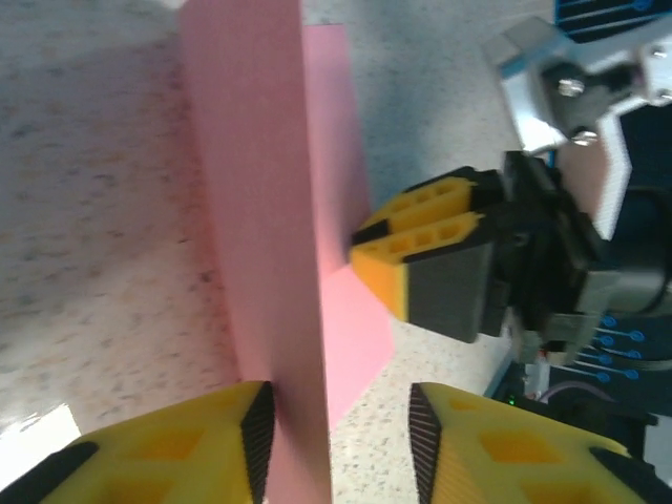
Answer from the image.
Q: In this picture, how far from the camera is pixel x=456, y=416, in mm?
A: It's roughly 71mm from the lens.
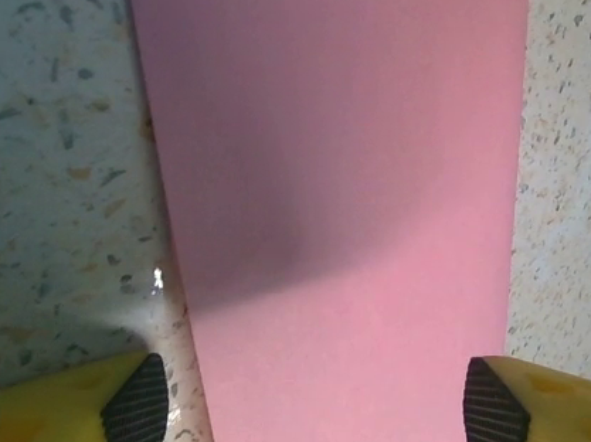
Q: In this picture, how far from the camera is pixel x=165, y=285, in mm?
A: It's roughly 92mm from the lens.
